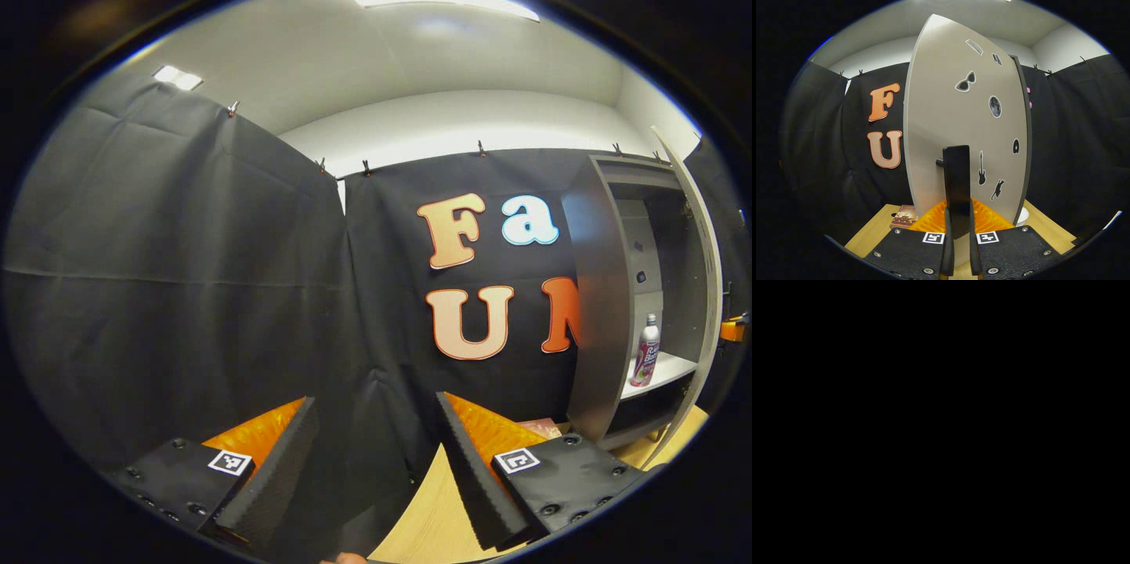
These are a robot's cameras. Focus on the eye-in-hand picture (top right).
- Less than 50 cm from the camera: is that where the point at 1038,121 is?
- yes
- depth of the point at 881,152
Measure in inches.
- 16.8 in
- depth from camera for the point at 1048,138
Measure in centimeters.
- 33.3 cm
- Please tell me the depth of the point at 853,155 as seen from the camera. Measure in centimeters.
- 43.3 cm
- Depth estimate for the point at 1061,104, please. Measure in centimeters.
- 27.0 cm
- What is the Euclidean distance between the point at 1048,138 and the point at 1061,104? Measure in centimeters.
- 15.9 cm
